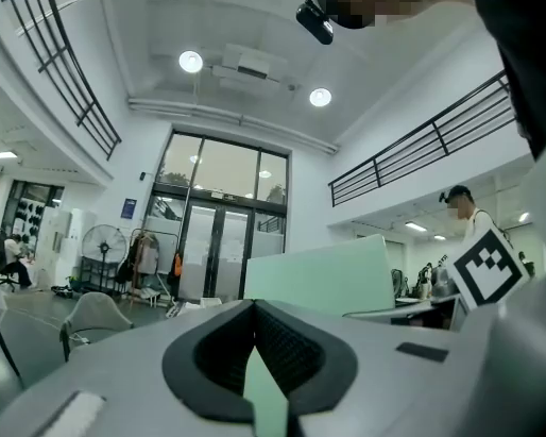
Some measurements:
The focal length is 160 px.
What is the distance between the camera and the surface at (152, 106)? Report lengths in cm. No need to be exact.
285 centimetres
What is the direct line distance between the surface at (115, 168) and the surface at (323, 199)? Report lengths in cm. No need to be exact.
530 centimetres
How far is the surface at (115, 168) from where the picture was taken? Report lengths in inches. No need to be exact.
100 inches
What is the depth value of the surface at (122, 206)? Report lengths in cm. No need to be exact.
249 centimetres
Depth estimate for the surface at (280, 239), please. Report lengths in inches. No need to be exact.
159 inches
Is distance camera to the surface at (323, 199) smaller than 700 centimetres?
yes
